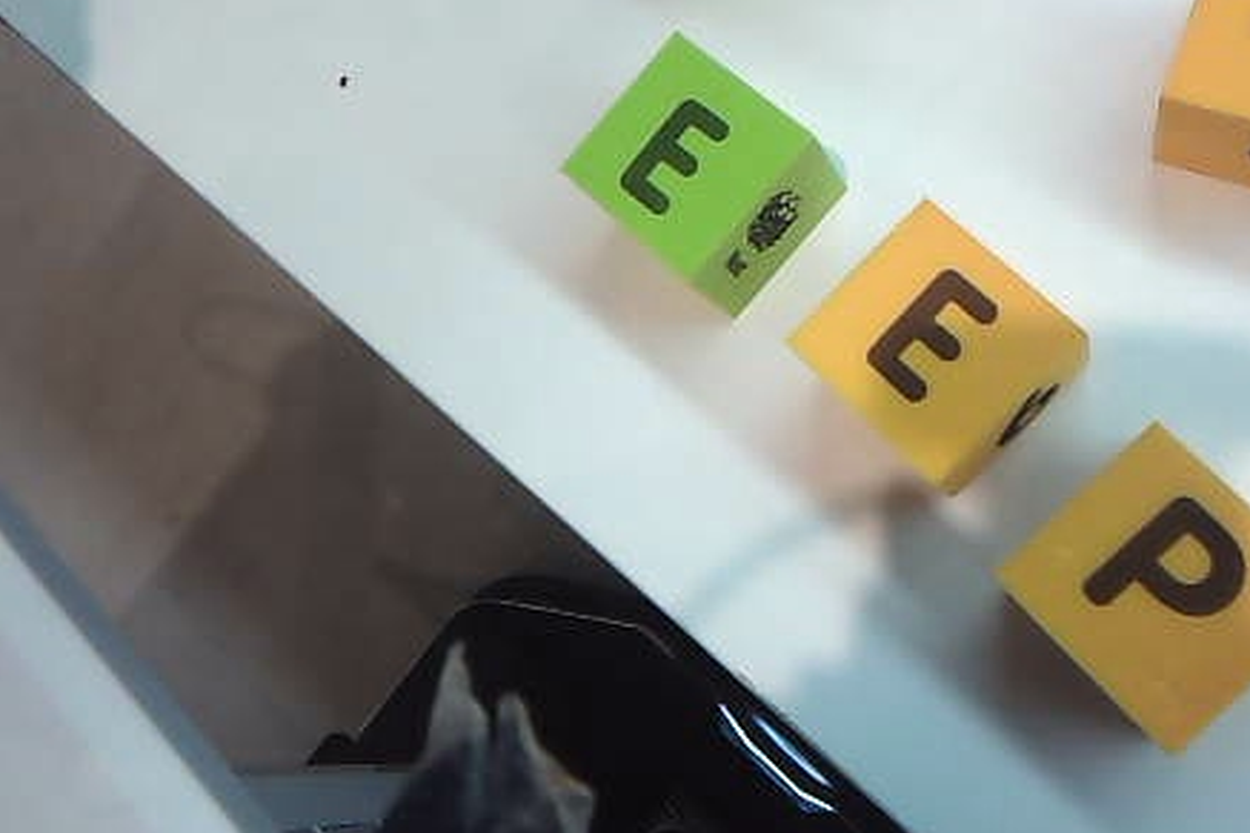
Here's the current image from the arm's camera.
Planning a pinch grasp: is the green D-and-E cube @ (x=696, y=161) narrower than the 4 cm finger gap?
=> No
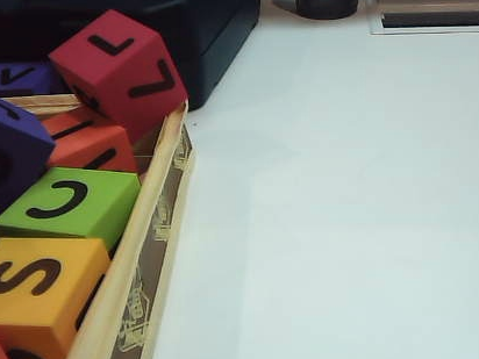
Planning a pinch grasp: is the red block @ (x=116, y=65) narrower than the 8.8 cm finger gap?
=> Yes
